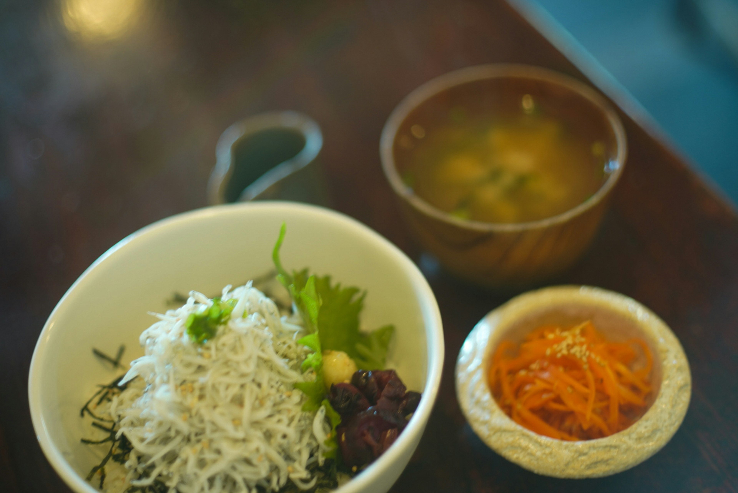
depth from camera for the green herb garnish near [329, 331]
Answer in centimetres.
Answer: 27.9 cm
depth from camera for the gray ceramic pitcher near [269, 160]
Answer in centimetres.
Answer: 36.7 cm
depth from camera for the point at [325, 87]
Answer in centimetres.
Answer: 43.4 cm
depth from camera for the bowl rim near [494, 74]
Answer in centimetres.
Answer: 35.2 cm
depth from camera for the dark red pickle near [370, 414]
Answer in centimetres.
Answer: 24.4 cm
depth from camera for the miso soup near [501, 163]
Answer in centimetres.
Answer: 36.7 cm
